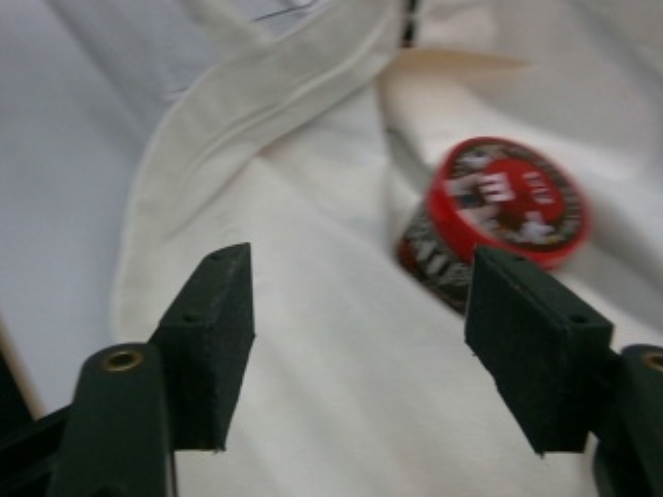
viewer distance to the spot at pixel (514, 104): 26 cm.
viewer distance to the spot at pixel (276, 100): 21 cm.
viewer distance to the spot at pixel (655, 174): 22 cm.
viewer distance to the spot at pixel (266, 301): 19 cm.
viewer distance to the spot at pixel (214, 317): 7 cm.
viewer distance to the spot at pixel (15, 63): 27 cm.
